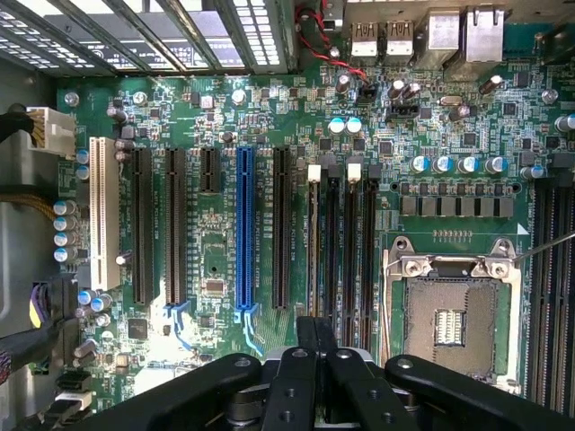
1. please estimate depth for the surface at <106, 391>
0.216 metres
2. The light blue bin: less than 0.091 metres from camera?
Not in this picture
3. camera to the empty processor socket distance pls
0.198 metres
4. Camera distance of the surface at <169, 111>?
0.206 metres
